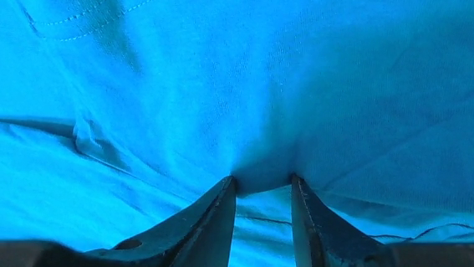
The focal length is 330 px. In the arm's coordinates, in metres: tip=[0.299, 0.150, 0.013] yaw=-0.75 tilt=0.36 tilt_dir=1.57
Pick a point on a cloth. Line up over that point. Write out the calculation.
Cloth: pixel (366, 70)
Where the gripper would land: (263, 183)
Gap right in the image ≈ 0.037 m
Gap up in the image ≈ 0.057 m
Image right, in the arm's axes = (cos(yaw), sin(yaw)) = (cos(-0.75), sin(-0.75)) = (0.732, -0.682)
Image up, in the arm's axes = (-sin(yaw), cos(yaw)) = (0.682, 0.732)
Move = gap right × image right + gap up × image up = 0.037 × (0.732, -0.682) + 0.057 × (0.682, 0.732) = (0.066, 0.016) m
Target = tip + move = (0.299, 0.150) + (0.066, 0.016) = (0.365, 0.166) m
Distance to move = √(0.066² + 0.016²) = 0.068 m
Already lined up (within 0.02 m)? 0.068 ≥ 0.02, so no
